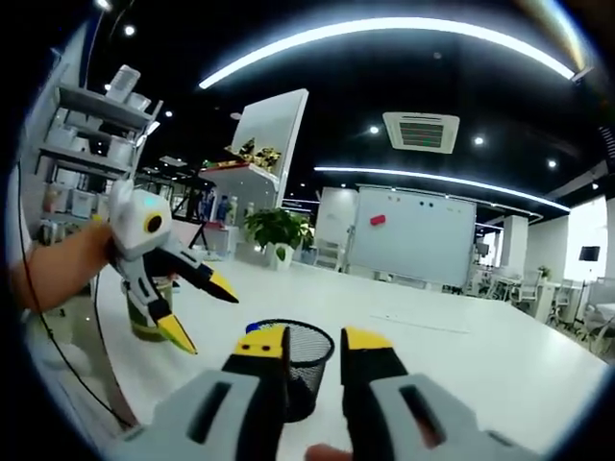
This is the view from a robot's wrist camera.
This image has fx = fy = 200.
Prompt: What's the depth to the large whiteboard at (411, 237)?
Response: About 1.29 metres

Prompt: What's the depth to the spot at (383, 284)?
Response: About 1.06 metres

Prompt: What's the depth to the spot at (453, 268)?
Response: About 1.14 metres

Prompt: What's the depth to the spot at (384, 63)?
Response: About 1.71 metres

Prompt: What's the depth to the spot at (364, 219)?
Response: About 1.44 metres

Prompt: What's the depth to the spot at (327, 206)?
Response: About 5.46 metres

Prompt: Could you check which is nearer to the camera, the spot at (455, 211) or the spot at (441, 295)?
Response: The spot at (441, 295)

